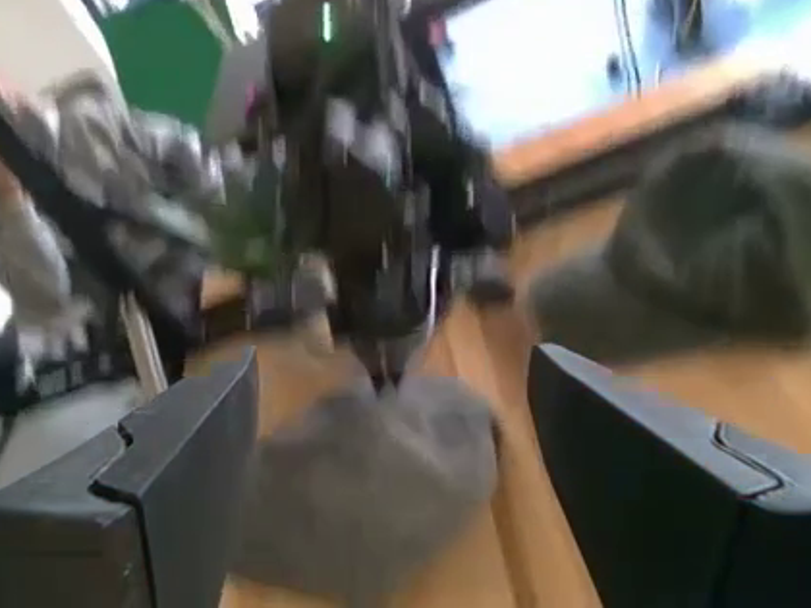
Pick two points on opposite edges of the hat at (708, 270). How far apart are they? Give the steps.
True size ≈ 16.5 cm
Opposite edges: (641, 182), (763, 342)
Size in the image = √((763 − 641)² + (342 − 182)²) = 201 px
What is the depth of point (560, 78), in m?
2.67
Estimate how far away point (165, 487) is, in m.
0.06
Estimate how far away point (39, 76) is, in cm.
320.3
